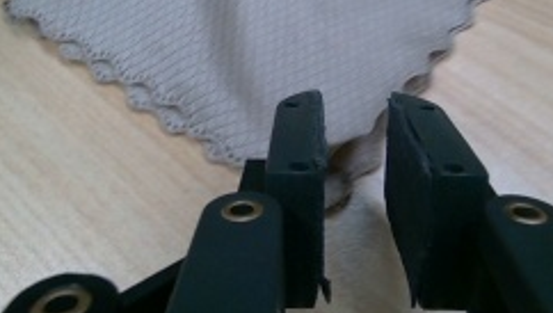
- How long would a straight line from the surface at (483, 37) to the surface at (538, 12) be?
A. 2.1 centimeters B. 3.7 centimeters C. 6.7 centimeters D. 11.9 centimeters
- A
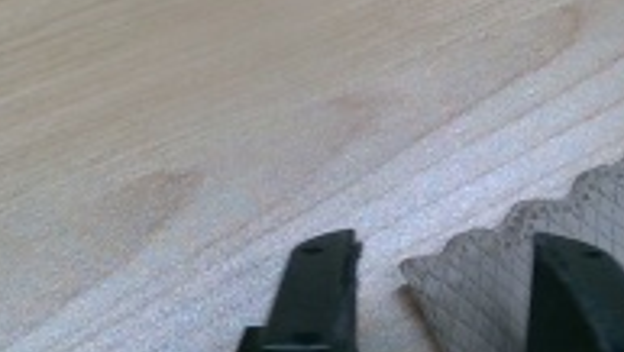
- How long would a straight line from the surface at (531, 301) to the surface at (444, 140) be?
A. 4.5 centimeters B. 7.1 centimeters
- A
